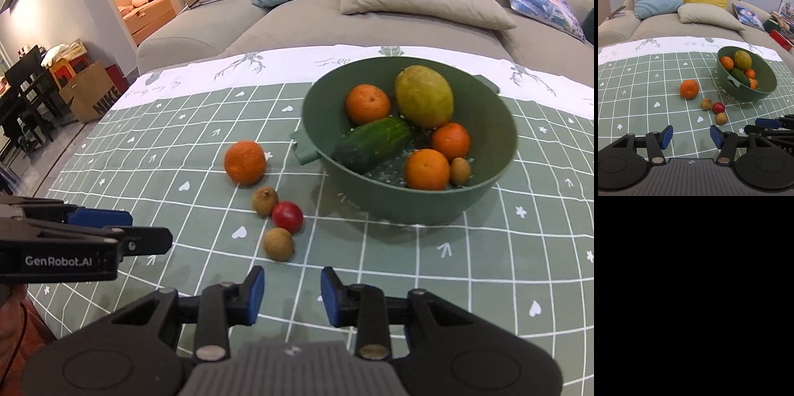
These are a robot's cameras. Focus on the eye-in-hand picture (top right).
* **real distance the red fruit near x=718, y=108 to the grey sofa near x=660, y=25:** 611mm
* **real distance point x=636, y=101 to point x=654, y=137:** 201mm
* **real distance point x=699, y=111 to point x=739, y=76:** 130mm
* **real distance point x=696, y=67 to point x=775, y=97:** 311mm
